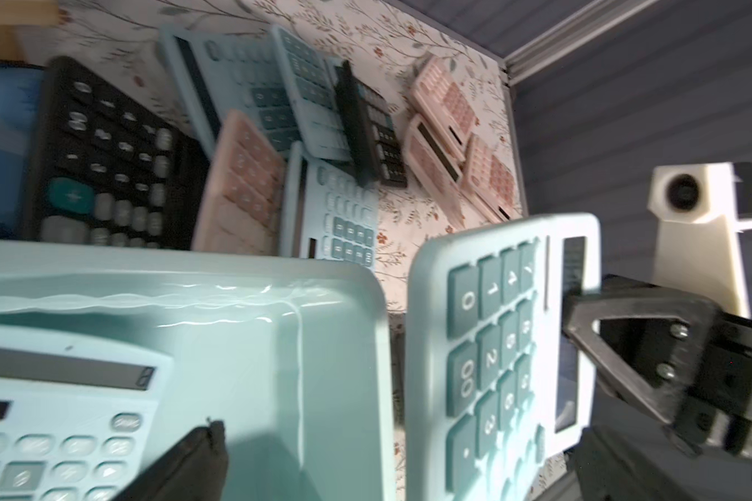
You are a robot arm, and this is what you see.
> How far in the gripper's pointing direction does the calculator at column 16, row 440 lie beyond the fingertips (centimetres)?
Looks like 8.2 cm.
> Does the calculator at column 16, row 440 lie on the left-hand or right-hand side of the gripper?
Left, as far as I can tell.
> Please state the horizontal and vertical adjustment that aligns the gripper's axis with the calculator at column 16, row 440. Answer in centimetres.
You'd move 22.2 cm to the left and 11.3 cm down.
